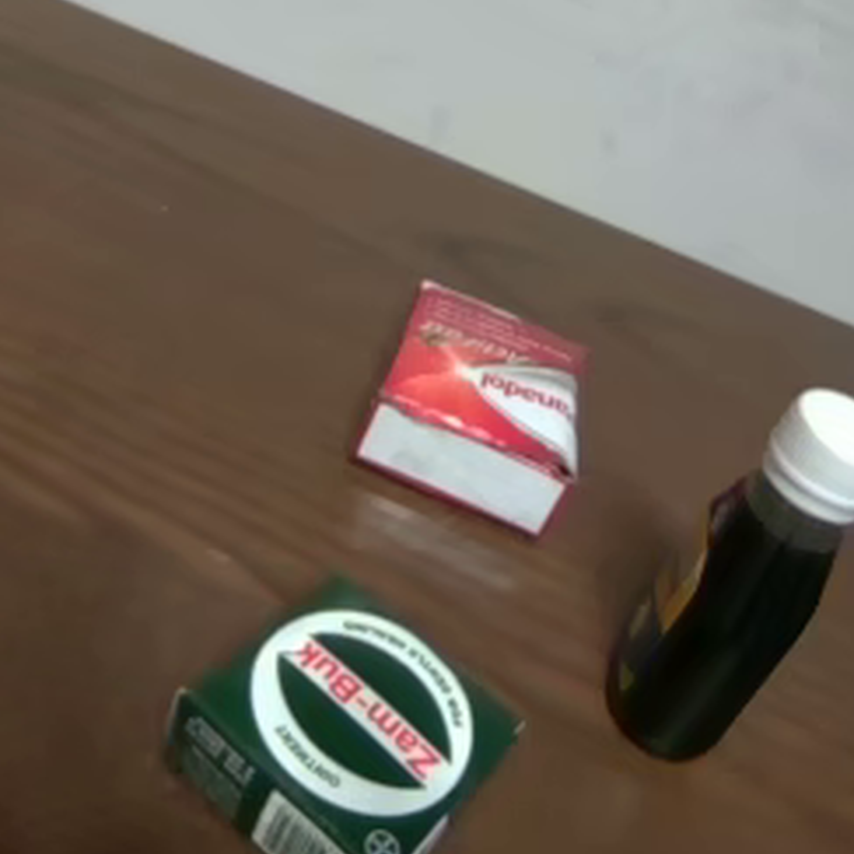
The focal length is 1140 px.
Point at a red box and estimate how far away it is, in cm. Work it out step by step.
Location: (477, 418)
Opposite edges: (390, 371), (576, 446)
Size in the image = sqrt((576 - 390)^2 + (446 - 371)^2) = 201 px
Real size: about 6.5 cm
Distance = focal length * real size / size in the image = 1140 * 6.5 / 201 = 36.9 cm
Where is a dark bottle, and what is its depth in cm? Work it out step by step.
Location: (715, 621)
Opposite edges: (705, 542), (810, 618)
Size in the image = sqrt((810 - 705)^2 + (618 - 542)^2) = 130 px
Real size: about 3.3 cm
Distance = focal length * real size / size in the image = 1140 * 3.3 / 130 = 28.9 cm
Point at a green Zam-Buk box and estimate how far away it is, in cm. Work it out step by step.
Location: (337, 736)
Opposite edges: (245, 653), (439, 831)
Size in the image = sqrt((439 - 245)^2 + (831 - 653)^2) = 263 px
Real size: about 5.9 cm
Distance = focal length * real size / size in the image = 1140 * 5.9 / 263 = 25.6 cm
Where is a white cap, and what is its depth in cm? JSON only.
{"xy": [834, 446], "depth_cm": 27.7}
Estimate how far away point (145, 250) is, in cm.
44.8
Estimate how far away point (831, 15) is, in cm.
53.3
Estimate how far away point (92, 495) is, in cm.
33.3
